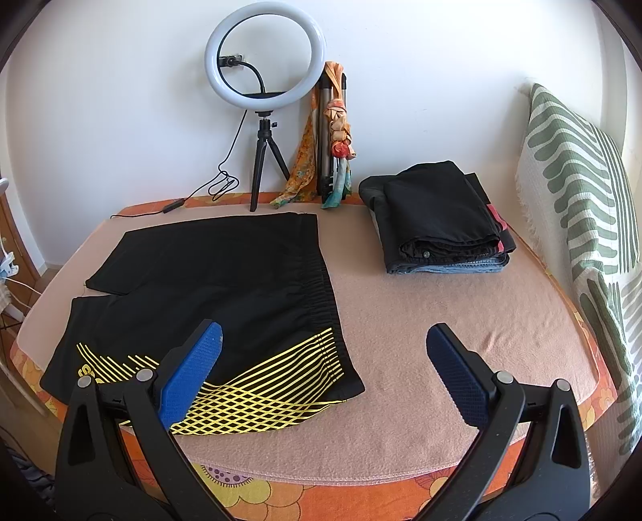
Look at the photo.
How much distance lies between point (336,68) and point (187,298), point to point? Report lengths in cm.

48.5

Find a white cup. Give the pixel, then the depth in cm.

no white cup visible

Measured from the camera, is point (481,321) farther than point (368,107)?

no

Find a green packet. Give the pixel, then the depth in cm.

green packet not found

